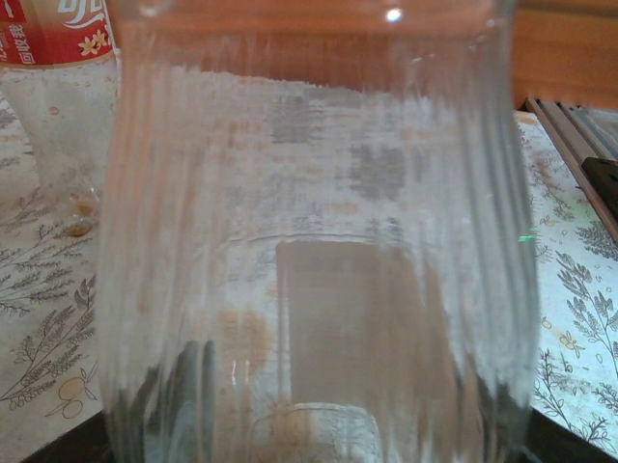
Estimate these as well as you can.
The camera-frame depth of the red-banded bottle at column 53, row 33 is 7.0 in.
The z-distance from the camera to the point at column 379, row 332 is 8.2 in.
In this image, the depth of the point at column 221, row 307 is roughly 8.7 in.
